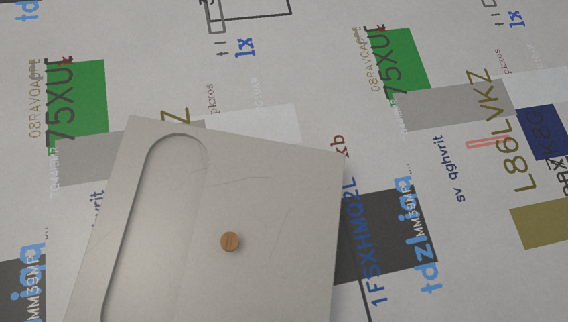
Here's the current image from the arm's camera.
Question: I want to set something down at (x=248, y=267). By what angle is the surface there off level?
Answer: 0°

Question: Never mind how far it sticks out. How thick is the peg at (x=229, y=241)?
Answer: 9 mm

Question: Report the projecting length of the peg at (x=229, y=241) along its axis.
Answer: 7 mm

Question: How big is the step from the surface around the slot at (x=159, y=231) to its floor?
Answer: 4 mm

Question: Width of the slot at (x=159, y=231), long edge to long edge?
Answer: 32 mm

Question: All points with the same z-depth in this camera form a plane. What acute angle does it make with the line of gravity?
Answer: 70°

